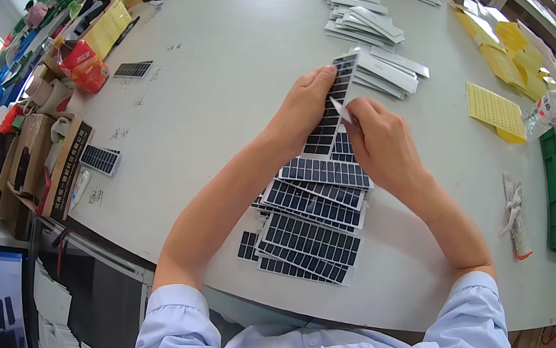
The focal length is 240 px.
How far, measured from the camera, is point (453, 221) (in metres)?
0.228

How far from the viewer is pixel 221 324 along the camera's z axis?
500mm

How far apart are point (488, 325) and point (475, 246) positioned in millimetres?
123

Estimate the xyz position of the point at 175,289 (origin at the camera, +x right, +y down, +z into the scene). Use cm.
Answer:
(-11.7, 12.4, 22.8)

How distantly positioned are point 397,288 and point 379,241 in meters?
0.082

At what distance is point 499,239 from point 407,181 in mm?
306

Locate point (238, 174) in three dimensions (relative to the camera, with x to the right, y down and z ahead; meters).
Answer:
(-0.042, 0.000, 0.255)

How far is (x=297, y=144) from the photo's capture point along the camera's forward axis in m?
0.258

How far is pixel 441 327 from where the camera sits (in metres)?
0.179

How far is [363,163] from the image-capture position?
246 mm

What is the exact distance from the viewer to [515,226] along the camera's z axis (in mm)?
290

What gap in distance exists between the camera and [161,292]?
22.3 centimetres

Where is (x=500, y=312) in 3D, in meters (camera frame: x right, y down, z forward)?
(0.241, 0.142, 0.139)

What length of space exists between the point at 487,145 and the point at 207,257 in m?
0.559

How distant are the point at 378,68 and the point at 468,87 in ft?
0.831

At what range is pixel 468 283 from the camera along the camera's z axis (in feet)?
0.683

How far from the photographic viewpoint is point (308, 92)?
0.238 metres
